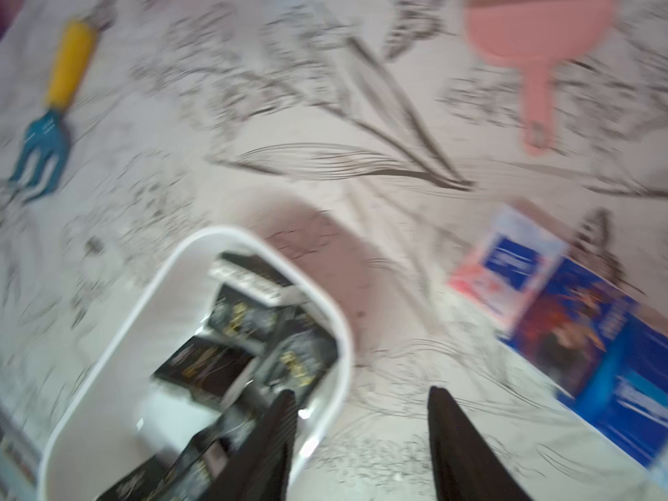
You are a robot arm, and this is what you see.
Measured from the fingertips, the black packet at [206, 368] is 187 mm away.
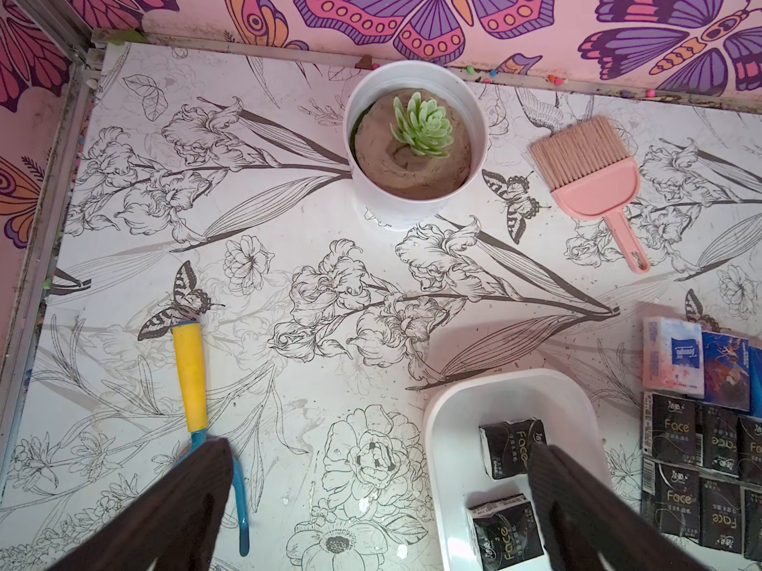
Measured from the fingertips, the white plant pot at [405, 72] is 310 mm away.
